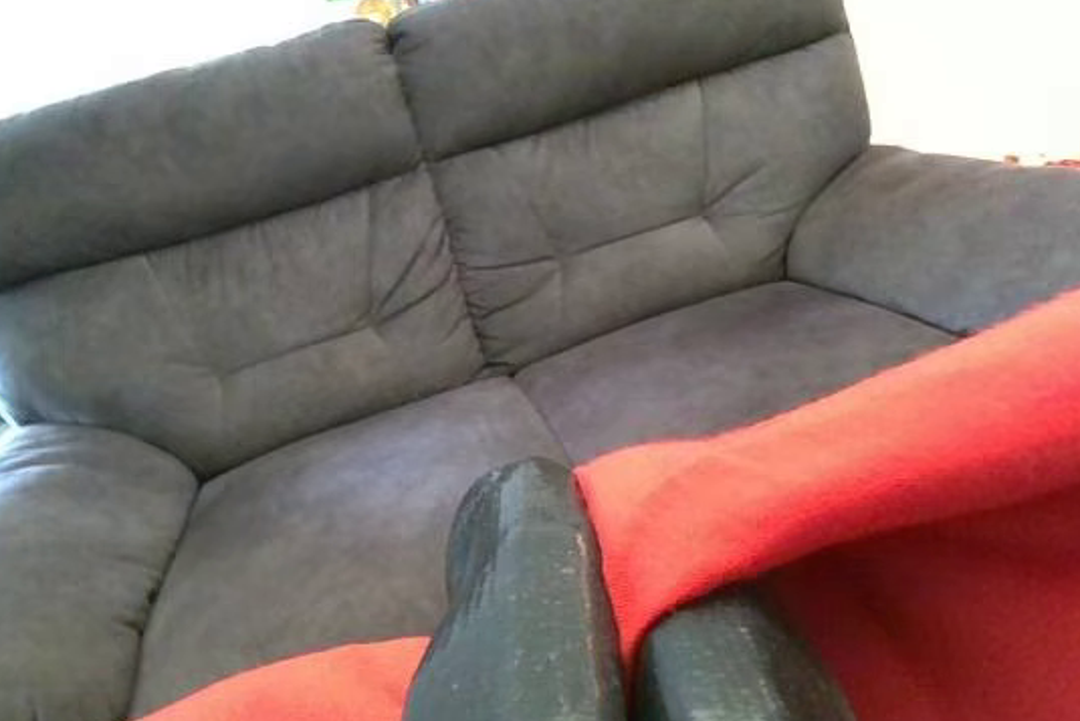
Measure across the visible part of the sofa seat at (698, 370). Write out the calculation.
True span ≈ 42.0 cm
Endpoints: (545, 417), (890, 312)
Span in the image = √((890 - 545)² + (417 - 312)²) = 361 px
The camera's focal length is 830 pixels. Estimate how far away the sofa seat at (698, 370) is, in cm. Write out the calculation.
Depth = focal length · true span / span in the image = 830 · 42.0 / 361 = 96.6 cm
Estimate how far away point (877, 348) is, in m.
0.89
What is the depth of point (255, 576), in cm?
81.7
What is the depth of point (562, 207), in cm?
110.5
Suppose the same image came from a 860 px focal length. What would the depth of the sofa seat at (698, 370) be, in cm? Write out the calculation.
Depth = focal length · true span / span in the image = 860 · 42.0 / 361 = 100.1 cm
